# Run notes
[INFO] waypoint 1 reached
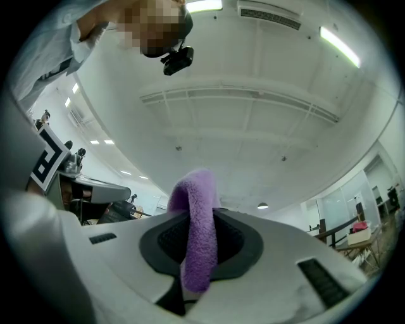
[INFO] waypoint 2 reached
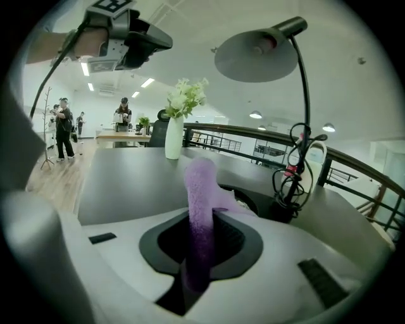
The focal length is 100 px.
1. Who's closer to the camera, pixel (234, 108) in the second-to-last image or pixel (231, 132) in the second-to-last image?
Pixel (234, 108) in the second-to-last image
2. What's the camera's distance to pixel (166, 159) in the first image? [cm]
363 centimeters
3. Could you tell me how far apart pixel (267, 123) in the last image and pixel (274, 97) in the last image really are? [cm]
248 centimeters
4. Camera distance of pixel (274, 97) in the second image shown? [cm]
318 centimeters
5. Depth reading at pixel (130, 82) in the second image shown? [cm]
326 centimeters
